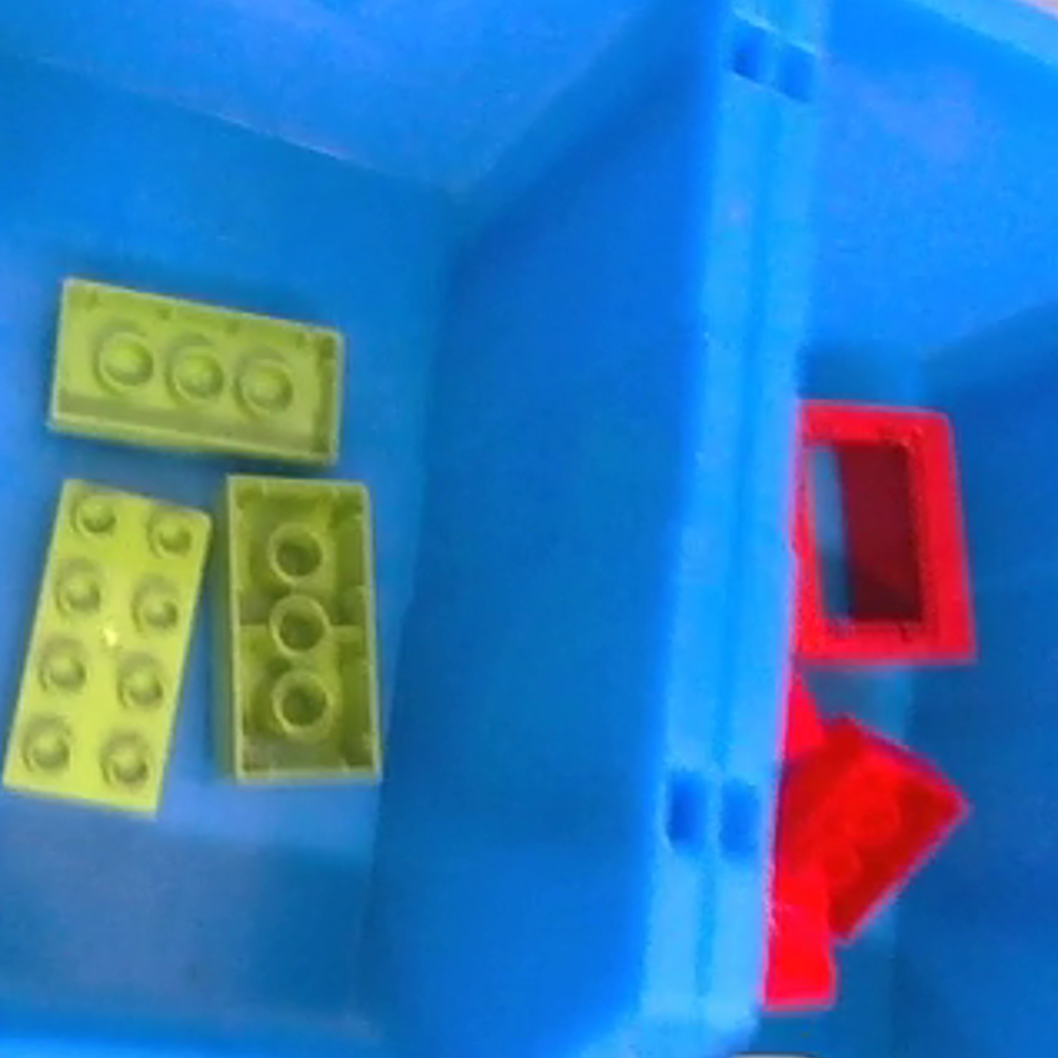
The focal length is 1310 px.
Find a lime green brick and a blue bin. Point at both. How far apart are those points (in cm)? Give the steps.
Lime green brick: at (91, 740), depth ≈ 26.2 cm
Blue bin: at (630, 154), depth ≈ 24.8 cm
Difference in the image plane ≈ 15.4 cm
Depth difference = 26.2 − 24.8 = 1.4 cm
Distance = √(difference in the image plane² + depth difference²) = √(15.4² + 1.4²) = 15.5 cm
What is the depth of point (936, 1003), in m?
0.328
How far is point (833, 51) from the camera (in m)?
0.259
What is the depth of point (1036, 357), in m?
0.338
